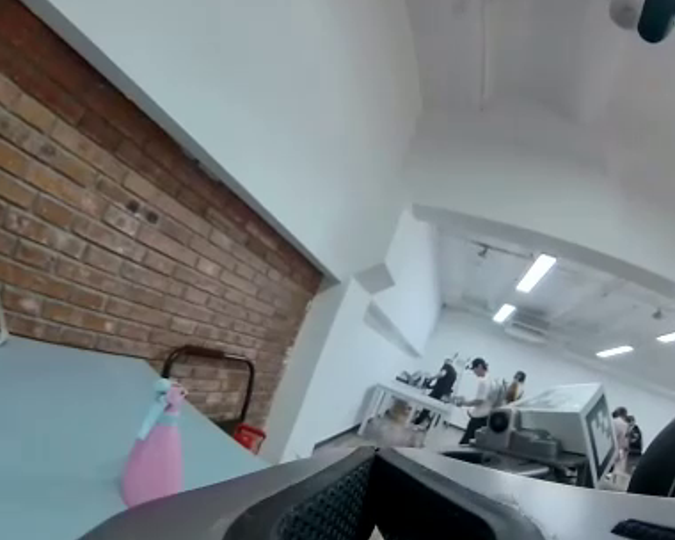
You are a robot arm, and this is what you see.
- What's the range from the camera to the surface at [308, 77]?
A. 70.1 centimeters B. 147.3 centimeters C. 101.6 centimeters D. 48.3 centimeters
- C.
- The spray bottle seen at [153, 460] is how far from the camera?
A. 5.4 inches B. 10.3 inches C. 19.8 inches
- B.
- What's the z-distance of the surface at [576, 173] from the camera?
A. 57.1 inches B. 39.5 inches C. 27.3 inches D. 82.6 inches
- A.
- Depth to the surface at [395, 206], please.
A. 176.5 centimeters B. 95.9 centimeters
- A.
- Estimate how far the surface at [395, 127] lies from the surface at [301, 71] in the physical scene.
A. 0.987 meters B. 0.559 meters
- A.
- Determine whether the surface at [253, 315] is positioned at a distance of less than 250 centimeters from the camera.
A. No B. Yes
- B.
